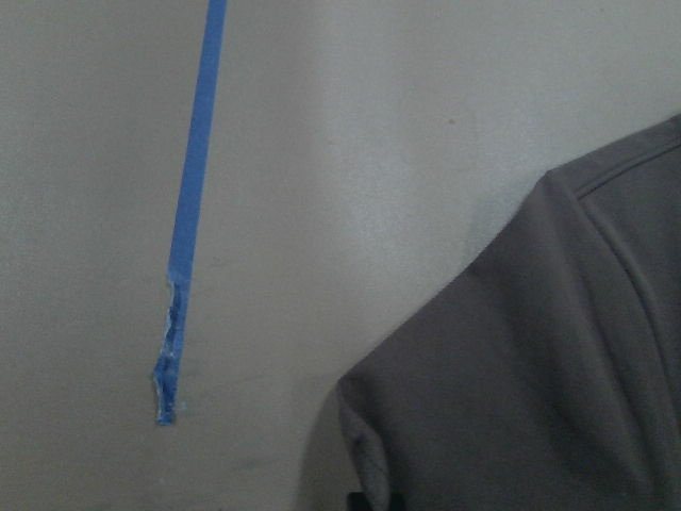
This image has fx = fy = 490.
Ranking point (167, 286) and point (176, 21) by distance from the camera, which comes out farther? Tell me briefly. -> Comparing how far point (167, 286) and point (176, 21) are from the camera, the farther is point (176, 21).
Distance to point (634, 145) exceeds distance to point (321, 329) by how much? A rough figure will do. Tell me briefly. -> The distance from the camera to point (634, 145) exceeds that to point (321, 329) by 44 millimetres.
what's the real distance point (634, 145) to point (176, 21)
A rough figure will do. Tell me briefly. -> The estimated distance from point (176, 21) to point (634, 145) is 243 millimetres.
camera to point (50, 81) distance pls
A rough figure will do. Tell me briefly. -> The estimated depth of point (50, 81) from the camera is 243 millimetres.
Let me know the depth of point (13, 446). A rough figure will do. Tell me briefly. -> The z-distance from the camera to point (13, 446) is 177 millimetres.
Compute the depth of point (437, 185) in camera coordinates. A rough figure will do. Tell me briefly. -> Measured from the camera, point (437, 185) is 228 millimetres away.
